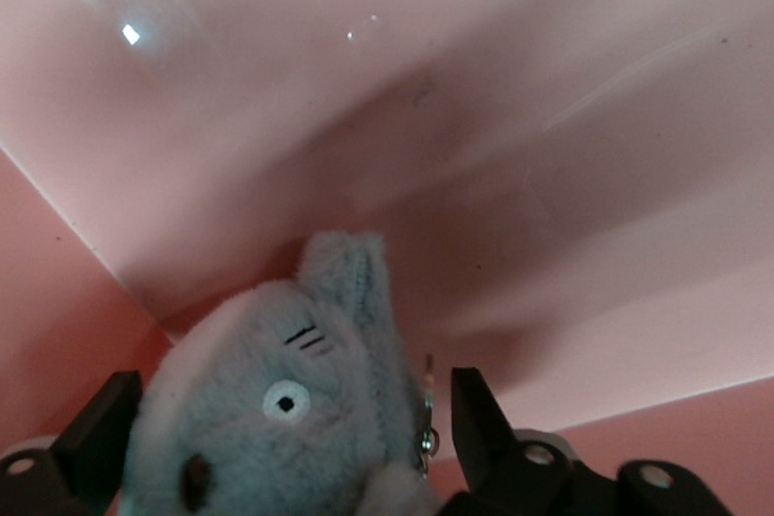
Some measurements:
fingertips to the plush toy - 4.2 centimetres
